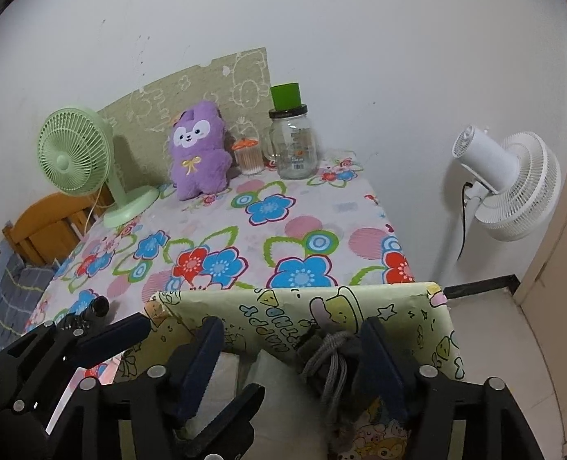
1. The surface at (336, 400) is less than 0.2 meters from camera, true? Write 1 for yes and 0 for no.
1
2. Estimate depth: the surface at (369, 69). Use a full sentence.
Seen from the camera, the surface at (369, 69) lies at a depth of 0.466 meters.
3. Which object has the greater depth, the surface at (118, 241) or the surface at (367, 160)? Use a full sentence.
Of the surface at (118, 241) and the surface at (367, 160), the camera is farther from the surface at (367, 160).
4. Give me the depth of the surface at (349, 126). Tell me briefly.
The camera depth at the surface at (349, 126) is 0.554 meters.
5. Find which of the surface at (263, 433) and the surface at (321, 125) lies farther from the camera. Use a full sentence.
For the surface at (263, 433) versus the surface at (321, 125), the deeper object is the surface at (321, 125).
6. What's the length of the vector from the surface at (369, 69) to the surface at (118, 241)? Use a full sentence.
The Euclidean distance from the surface at (369, 69) to the surface at (118, 241) measures 0.661 meters.
